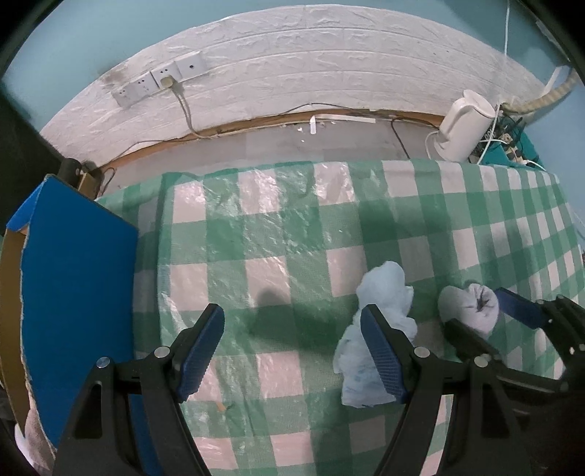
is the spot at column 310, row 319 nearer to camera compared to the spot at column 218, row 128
yes
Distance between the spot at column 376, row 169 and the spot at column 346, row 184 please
30 mm
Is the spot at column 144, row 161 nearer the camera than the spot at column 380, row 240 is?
no
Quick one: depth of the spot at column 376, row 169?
169 mm
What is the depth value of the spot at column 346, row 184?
170 mm
